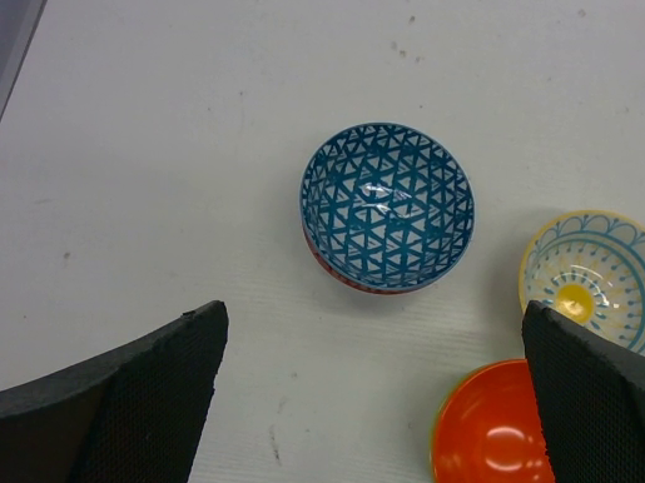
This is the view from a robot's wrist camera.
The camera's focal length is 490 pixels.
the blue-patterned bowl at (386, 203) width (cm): 11.6
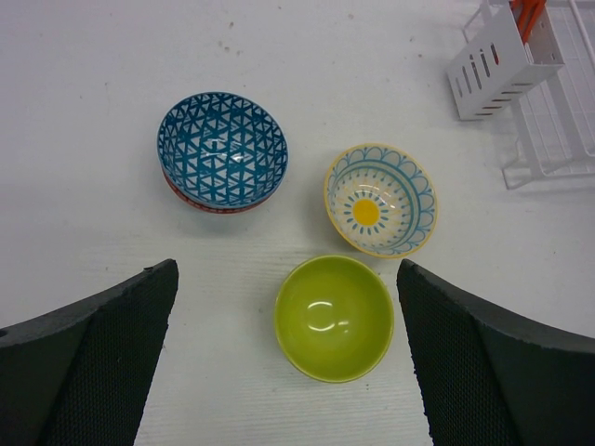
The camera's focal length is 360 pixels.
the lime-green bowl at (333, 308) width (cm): 10.9
